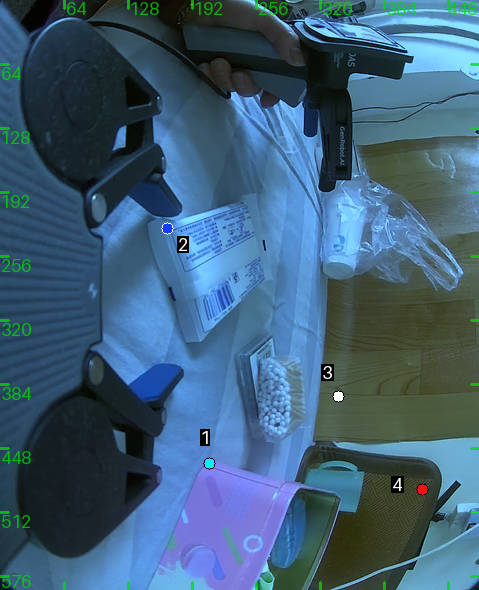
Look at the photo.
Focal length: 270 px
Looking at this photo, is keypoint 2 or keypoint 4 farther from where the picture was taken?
Keypoint 4
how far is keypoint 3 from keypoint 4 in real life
About 27.4 cm
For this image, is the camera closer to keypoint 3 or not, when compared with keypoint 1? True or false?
False
